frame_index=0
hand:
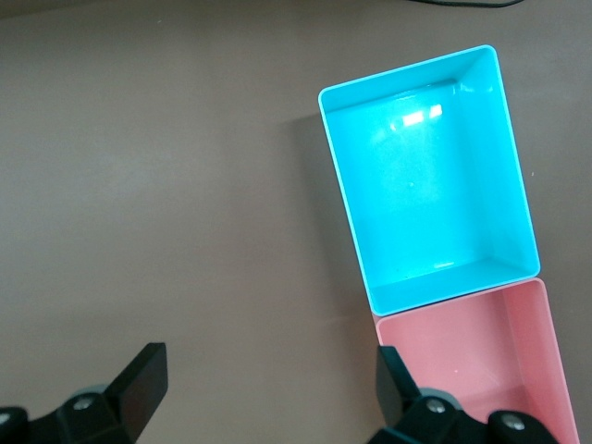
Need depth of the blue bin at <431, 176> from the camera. Around 22.8 inches
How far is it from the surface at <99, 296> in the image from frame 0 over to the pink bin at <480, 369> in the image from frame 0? Around 26.0 inches
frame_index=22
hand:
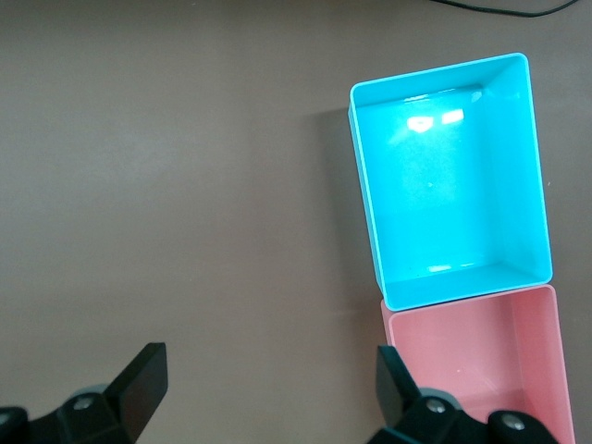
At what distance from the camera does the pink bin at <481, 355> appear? Around 24.2 inches
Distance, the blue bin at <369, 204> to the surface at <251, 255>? Around 8.7 inches
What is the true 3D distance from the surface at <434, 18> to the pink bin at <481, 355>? Around 22.3 inches
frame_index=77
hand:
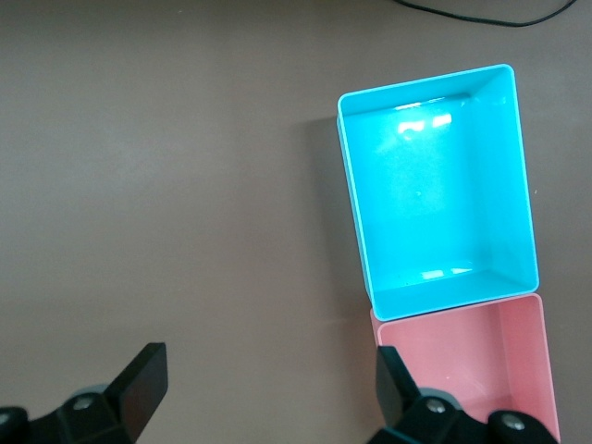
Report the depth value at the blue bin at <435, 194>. Around 23.3 inches
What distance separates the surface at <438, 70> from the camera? Around 22.5 inches
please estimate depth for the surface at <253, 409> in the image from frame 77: Around 24.6 inches
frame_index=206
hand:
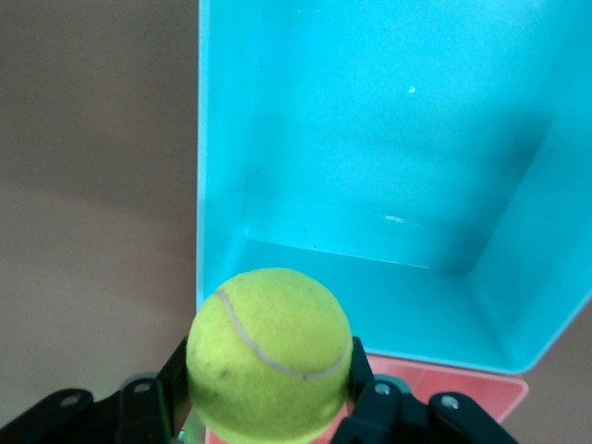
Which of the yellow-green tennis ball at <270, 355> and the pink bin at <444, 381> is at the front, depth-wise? The yellow-green tennis ball
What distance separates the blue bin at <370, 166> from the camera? Around 11.7 inches
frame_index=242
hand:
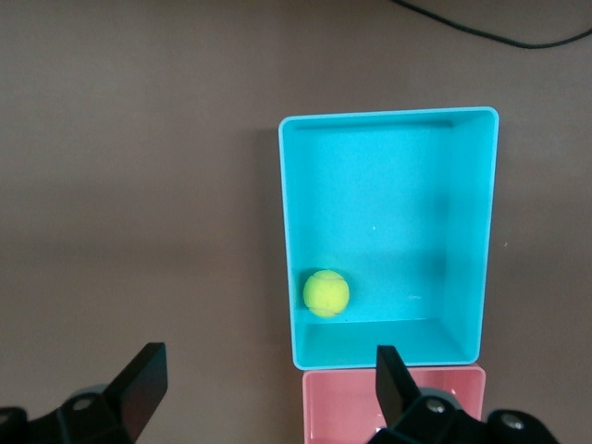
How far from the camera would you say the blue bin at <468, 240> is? Around 18.0 inches
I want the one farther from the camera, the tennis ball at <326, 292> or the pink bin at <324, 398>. The pink bin
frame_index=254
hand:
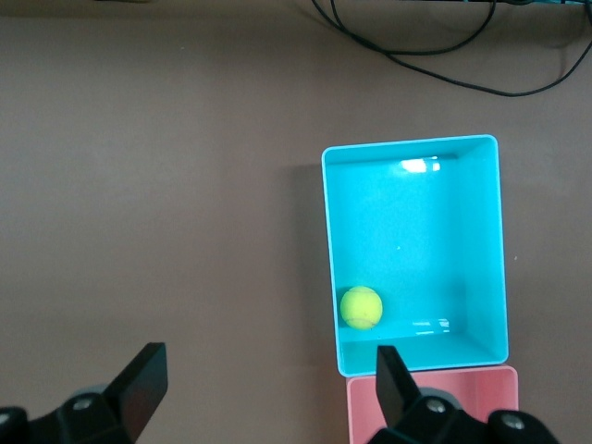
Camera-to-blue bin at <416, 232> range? Around 23.2 inches
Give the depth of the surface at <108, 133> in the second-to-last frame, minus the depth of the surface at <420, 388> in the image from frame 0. -4.1 inches
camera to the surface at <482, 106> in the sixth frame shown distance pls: Around 22.8 inches
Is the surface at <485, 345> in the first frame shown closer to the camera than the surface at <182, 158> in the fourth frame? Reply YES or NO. NO
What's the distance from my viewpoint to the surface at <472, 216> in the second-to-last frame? Around 17.5 inches
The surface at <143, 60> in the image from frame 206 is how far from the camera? Around 10.1 inches
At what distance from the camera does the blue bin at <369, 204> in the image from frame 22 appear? Around 19.6 inches
